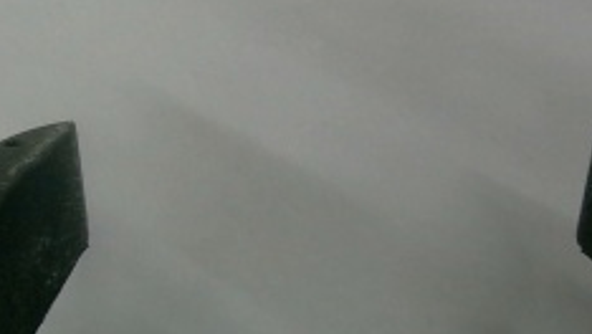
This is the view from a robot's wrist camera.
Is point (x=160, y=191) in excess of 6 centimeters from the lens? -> Yep.
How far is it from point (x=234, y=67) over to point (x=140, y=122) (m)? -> I'd say 0.024 meters.
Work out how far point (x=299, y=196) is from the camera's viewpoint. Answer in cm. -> It's 11.6 centimeters away.
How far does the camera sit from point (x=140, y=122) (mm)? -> The depth is 122 millimeters.
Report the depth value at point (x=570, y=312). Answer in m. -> It's roughly 0.109 meters from the lens.
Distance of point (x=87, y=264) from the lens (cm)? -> Close to 11.5 centimeters.
